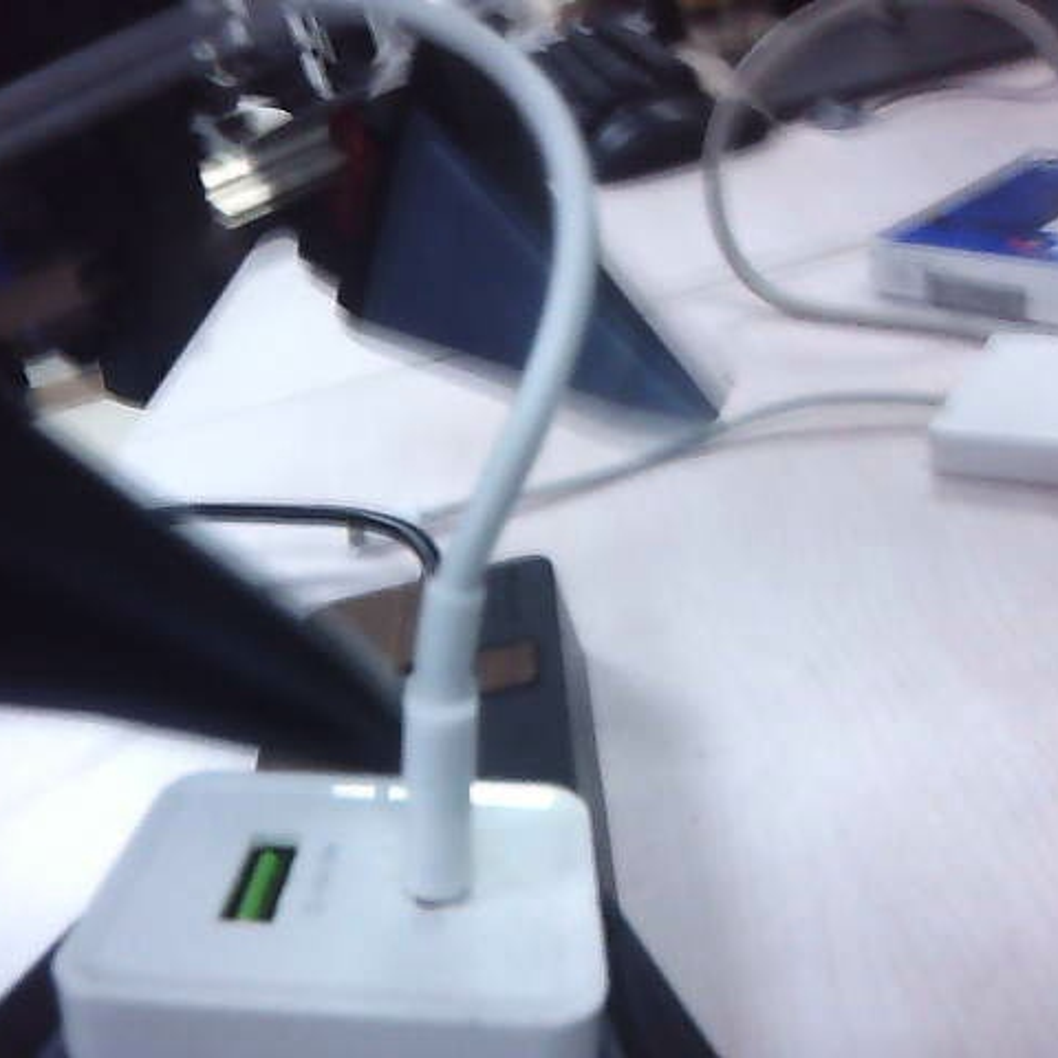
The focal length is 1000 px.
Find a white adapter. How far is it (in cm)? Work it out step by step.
Position in the image: (254, 931)
Endpoints: (87, 915), (598, 915)
Span in the image = 598 − 87 = 511 px
Physical span ≈ 4.4 cm
Distance = focal length × physical span / span in the image = 1000 × 4.4 / 511 = 8.6 cm
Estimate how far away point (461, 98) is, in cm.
15.0
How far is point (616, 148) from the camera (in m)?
0.616
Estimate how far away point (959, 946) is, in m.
0.175
